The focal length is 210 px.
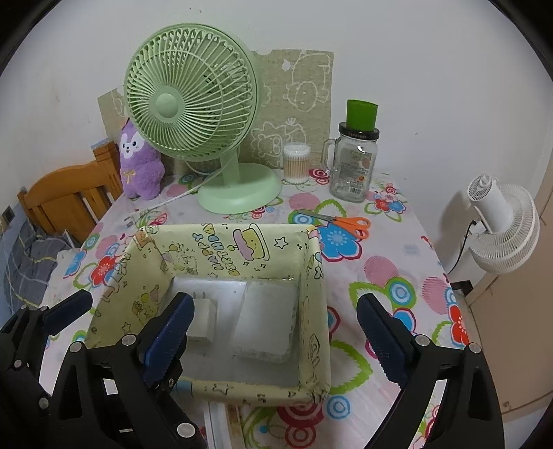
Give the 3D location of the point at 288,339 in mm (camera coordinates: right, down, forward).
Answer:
(12, 96, 182)

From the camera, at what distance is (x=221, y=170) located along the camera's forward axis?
37.9 centimetres

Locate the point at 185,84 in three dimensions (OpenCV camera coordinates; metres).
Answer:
(-0.103, -0.175, 0.182)

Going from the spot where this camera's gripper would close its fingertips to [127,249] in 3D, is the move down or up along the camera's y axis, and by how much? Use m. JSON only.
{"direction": "up", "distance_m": 0.023}

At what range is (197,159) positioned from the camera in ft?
1.000

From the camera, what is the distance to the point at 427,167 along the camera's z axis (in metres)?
0.454

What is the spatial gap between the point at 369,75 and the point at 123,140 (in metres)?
0.568

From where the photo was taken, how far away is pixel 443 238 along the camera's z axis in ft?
2.075

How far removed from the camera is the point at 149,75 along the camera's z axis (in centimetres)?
17.5

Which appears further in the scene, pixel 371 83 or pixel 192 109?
pixel 371 83

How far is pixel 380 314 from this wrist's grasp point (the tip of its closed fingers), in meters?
0.065

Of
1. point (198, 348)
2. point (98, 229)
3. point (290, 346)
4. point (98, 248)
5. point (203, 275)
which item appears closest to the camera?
point (290, 346)

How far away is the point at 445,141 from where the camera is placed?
1.276ft

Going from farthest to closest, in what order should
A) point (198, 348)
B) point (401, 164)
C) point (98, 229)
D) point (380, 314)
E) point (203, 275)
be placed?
point (401, 164) → point (98, 229) → point (203, 275) → point (198, 348) → point (380, 314)

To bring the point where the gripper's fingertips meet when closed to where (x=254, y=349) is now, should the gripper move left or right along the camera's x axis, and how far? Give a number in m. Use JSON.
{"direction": "left", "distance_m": 0.020}

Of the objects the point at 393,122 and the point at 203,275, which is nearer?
the point at 203,275

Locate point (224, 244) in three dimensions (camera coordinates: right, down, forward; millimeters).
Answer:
(-54, 9, 222)

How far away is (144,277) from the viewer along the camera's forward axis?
0.681 feet

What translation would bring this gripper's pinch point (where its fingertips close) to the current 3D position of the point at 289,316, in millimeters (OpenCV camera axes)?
(13, 42, 70)

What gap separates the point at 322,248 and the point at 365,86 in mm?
363

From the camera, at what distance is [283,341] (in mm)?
180

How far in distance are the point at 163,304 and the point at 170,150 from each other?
0.715 feet

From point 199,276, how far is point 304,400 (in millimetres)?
204

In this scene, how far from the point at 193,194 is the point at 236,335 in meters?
0.342

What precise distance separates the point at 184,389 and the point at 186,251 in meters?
0.159

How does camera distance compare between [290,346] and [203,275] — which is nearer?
[290,346]

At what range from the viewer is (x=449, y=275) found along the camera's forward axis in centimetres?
84.4
